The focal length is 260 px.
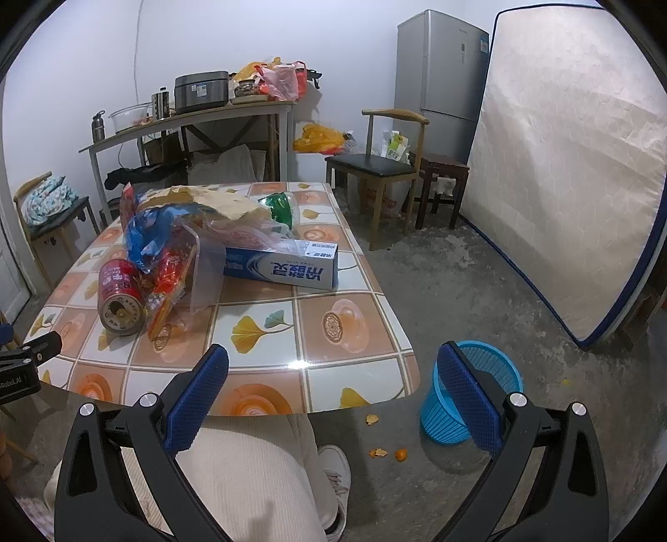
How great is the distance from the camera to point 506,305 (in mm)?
1024

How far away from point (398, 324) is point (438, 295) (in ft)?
2.895

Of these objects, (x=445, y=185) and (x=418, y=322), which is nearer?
(x=418, y=322)

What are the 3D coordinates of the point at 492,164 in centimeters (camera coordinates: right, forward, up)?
(110.2, 137.6, 74.9)

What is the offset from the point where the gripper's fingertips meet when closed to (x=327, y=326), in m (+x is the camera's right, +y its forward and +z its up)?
(-0.004, 0.154, -0.021)

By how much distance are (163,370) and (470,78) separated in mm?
2358

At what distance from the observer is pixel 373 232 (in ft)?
4.317

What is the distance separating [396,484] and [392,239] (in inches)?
48.86

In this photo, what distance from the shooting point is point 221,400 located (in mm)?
204

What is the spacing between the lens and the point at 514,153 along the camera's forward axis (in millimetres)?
1158

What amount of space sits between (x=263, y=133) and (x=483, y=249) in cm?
180.1

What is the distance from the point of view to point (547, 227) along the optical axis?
98.9 cm

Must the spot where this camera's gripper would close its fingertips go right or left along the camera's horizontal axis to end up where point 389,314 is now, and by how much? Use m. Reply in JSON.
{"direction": "right", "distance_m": 0.070}

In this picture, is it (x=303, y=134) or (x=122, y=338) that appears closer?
(x=122, y=338)

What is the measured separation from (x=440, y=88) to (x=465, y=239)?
3.838ft

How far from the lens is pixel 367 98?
195.5 cm

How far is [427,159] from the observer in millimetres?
1328

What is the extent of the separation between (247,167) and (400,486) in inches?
71.15

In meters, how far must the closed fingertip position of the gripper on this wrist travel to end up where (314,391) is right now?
0.118

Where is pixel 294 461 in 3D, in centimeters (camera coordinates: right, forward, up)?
(-4.1, 23.4, -21.2)

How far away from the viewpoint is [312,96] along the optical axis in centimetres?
191.5

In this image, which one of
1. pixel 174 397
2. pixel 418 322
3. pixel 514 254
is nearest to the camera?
pixel 174 397

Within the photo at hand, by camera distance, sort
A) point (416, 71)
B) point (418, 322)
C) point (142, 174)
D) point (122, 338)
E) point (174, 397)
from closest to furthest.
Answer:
point (174, 397)
point (122, 338)
point (418, 322)
point (142, 174)
point (416, 71)

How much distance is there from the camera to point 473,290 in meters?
1.104

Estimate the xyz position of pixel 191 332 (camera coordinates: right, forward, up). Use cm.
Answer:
(-16.1, 26.2, -6.7)

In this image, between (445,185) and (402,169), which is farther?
(445,185)

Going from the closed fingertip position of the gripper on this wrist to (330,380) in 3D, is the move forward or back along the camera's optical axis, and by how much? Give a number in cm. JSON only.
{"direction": "forward", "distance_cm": 10.2}
